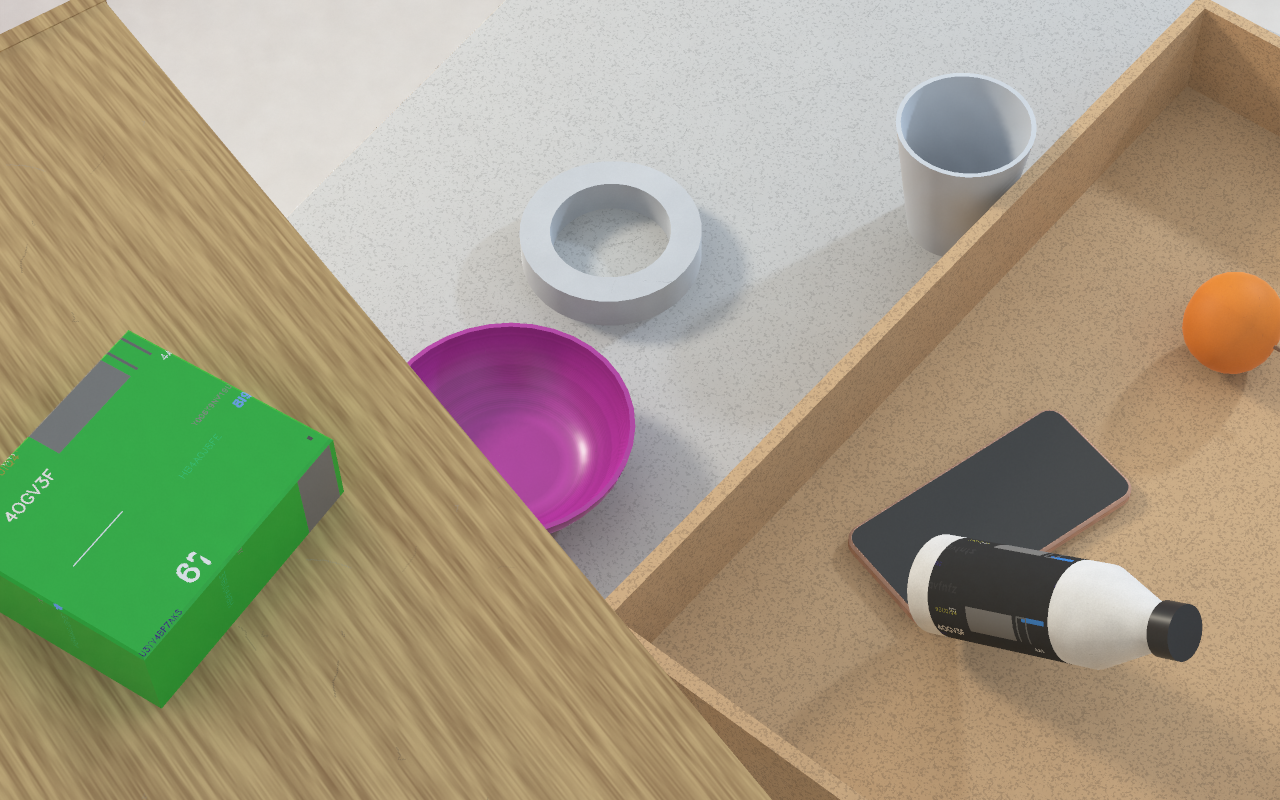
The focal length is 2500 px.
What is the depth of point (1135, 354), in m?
1.52
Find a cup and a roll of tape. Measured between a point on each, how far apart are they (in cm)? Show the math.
Cup: at (959, 142), depth ~ 157.8 cm
Roll of tape: at (611, 292), depth ~ 153.3 cm
Gap in the image plane ~ 24.0 cm
Depth gap = 157.8 - 153.3 = 4.5 cm
Total distance = sqrt(gap in the image plane**2 + depth gap**2) = sqrt(24.0**2 + 4.5**2) = 24.4 cm
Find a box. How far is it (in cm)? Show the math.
Pixel: (154, 514)
Opposite edges: (40, 636), (244, 393)
Size in the image = sqrt((244 - 40)**2 + (636 - 393)**2) = 317 px
True size ~ 8.6 cm
Depth = focal length * true size / size in the image = 2500 * 8.6 / 317 = 67.8 cm
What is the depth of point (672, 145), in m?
1.64
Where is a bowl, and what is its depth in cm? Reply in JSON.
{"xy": [536, 412], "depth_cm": 150.5}
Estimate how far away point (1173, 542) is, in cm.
144.4
